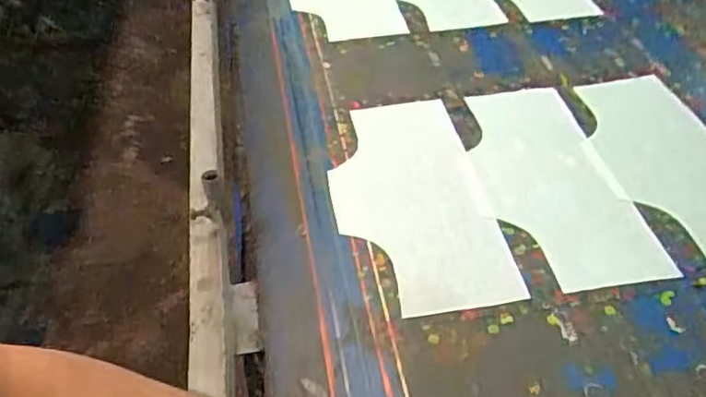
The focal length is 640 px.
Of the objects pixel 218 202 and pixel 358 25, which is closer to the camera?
pixel 218 202

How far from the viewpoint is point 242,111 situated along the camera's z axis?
93.7 cm

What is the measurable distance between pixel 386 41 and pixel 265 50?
0.182 meters

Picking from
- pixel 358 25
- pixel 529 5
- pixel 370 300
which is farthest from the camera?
pixel 529 5

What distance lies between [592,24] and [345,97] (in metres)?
0.450

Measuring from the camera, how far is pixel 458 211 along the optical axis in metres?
0.687

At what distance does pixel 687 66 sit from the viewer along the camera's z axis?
3.122 ft

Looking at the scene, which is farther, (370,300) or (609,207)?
(609,207)

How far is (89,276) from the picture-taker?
1799mm

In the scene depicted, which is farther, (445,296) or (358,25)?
(358,25)

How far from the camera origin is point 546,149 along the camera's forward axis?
76.9 centimetres

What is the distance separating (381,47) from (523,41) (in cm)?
21.8

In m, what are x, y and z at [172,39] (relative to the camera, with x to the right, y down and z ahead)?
(-0.669, -0.590, 2.378)

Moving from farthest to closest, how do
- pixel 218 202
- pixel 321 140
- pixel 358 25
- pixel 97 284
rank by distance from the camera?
1. pixel 97 284
2. pixel 358 25
3. pixel 321 140
4. pixel 218 202

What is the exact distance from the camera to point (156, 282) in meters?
1.814

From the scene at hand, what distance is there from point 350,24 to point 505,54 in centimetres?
34.8

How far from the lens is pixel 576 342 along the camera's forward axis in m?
0.570

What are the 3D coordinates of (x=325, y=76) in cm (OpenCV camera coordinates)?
(-3.7, -16.8, 88.3)

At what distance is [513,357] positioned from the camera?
0.556 meters

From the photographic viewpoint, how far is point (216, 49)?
3.337 ft

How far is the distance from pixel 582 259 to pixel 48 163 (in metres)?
1.718

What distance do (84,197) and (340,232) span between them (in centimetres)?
151.9

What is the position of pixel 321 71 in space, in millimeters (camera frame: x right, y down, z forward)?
(-44, -176, 891)
